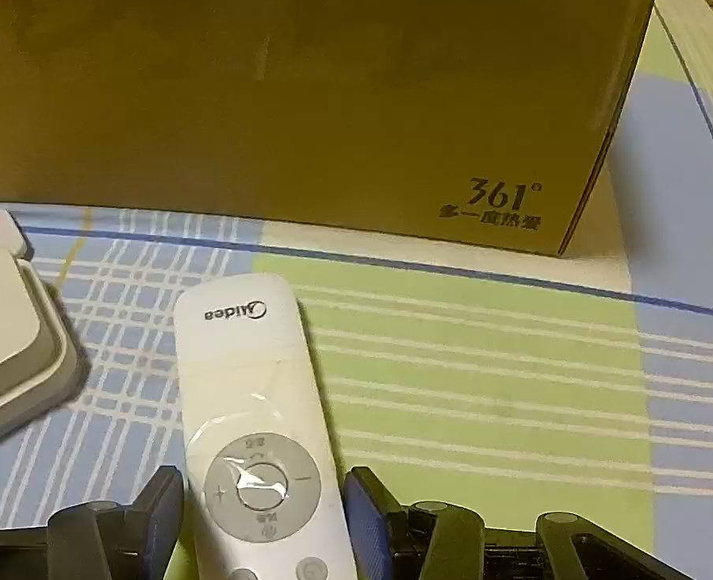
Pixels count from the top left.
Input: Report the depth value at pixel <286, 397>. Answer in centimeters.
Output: 15.5 cm.
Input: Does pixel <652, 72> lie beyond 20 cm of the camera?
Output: Yep.
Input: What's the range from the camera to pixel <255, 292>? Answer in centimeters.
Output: 19.4 cm.
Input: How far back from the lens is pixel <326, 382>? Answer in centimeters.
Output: 19.1 cm.
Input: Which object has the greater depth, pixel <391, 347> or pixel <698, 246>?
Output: Pixel <698, 246>.
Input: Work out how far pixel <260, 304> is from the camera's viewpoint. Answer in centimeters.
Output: 19.1 cm.
